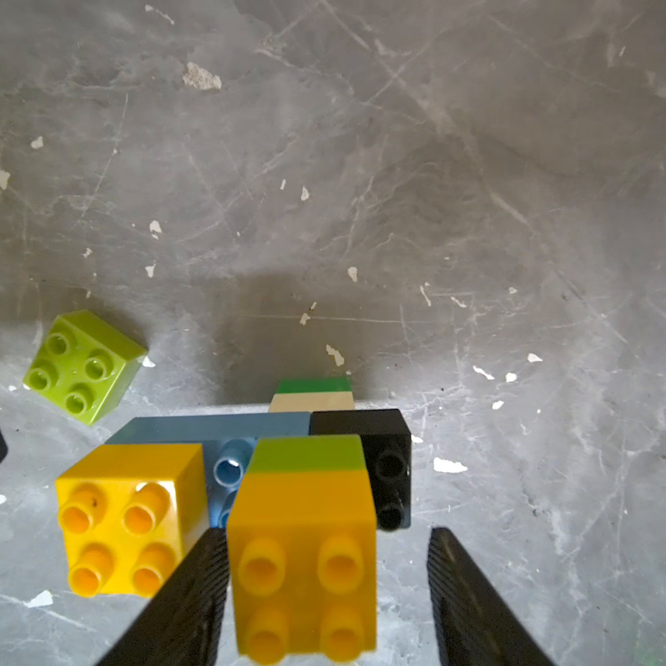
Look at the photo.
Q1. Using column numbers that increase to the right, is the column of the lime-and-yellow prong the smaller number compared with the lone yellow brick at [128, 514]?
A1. No.

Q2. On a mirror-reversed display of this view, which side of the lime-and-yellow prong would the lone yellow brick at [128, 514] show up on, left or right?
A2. Right.

